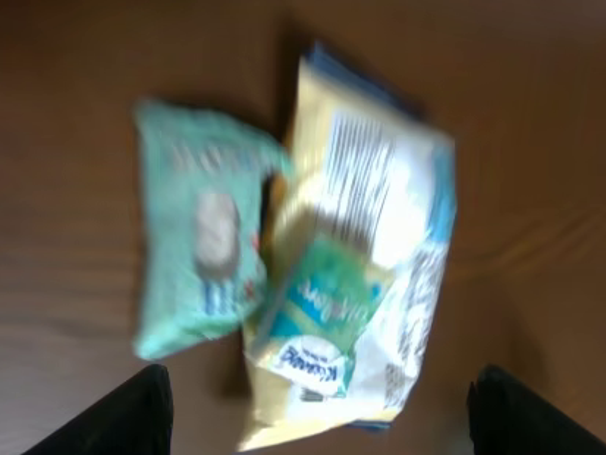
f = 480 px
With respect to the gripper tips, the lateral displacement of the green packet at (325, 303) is 0.4 cm to the right.
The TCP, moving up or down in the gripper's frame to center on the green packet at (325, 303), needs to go 6.5 cm down.
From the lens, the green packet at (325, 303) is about 23.3 cm away.
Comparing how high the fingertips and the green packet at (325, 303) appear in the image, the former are lower.
